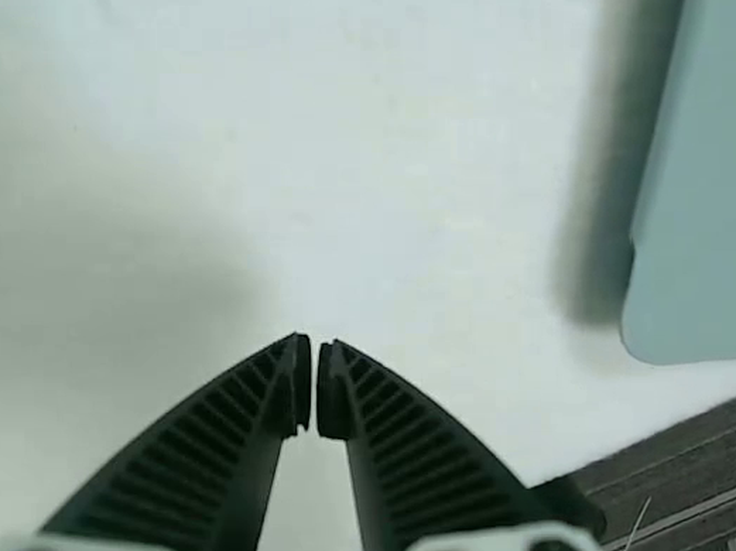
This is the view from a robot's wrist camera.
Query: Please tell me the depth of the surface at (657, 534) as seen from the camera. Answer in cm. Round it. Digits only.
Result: 123
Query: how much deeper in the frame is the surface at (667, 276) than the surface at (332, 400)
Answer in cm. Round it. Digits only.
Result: 4
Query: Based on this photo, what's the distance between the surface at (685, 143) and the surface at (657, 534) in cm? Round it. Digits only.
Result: 128
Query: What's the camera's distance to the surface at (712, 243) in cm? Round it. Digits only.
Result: 16
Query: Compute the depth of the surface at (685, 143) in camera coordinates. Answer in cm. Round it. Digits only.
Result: 15
